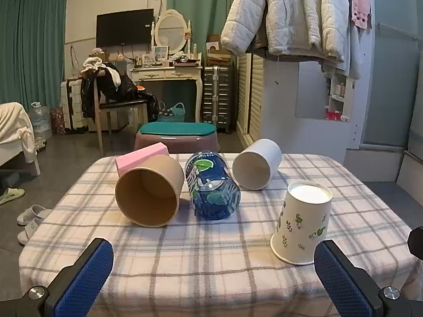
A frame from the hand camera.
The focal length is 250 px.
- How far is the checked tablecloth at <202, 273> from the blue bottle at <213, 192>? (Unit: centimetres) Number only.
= 11.3
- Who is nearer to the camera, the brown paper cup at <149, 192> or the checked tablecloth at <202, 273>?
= checked tablecloth
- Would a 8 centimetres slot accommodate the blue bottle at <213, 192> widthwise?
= Yes.
